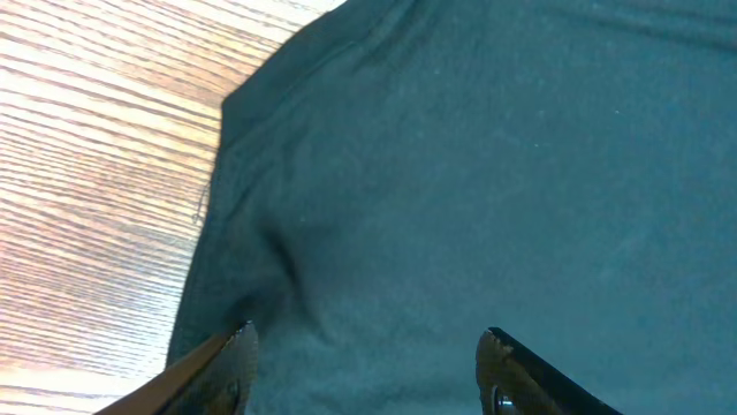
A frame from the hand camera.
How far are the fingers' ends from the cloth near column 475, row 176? It's 5.9 inches.
